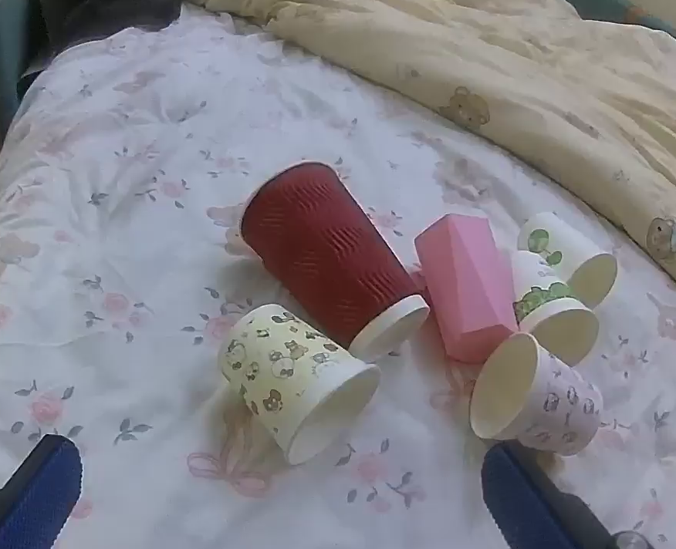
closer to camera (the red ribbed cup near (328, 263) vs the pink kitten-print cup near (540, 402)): the pink kitten-print cup
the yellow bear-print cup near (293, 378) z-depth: 0.228m
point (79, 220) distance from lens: 0.350m
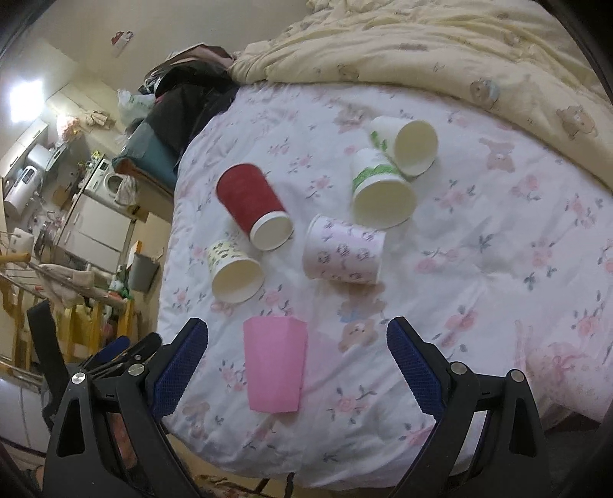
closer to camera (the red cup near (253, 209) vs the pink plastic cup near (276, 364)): the pink plastic cup
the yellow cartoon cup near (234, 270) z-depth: 0.284m
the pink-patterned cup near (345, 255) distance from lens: 0.211m
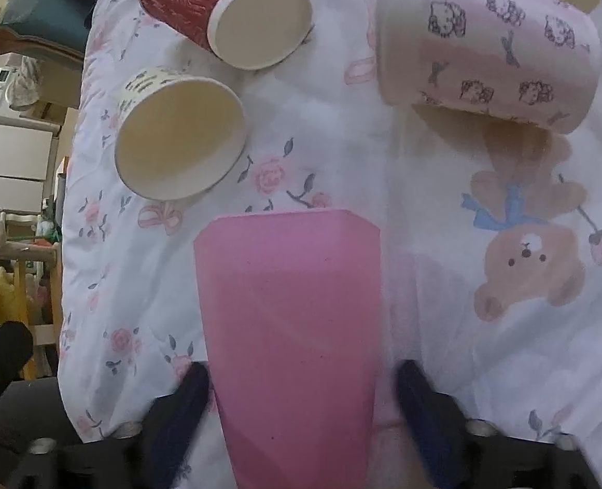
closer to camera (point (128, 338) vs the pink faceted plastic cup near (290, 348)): the pink faceted plastic cup near (290, 348)
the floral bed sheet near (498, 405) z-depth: 0.085m
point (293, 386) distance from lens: 0.084m
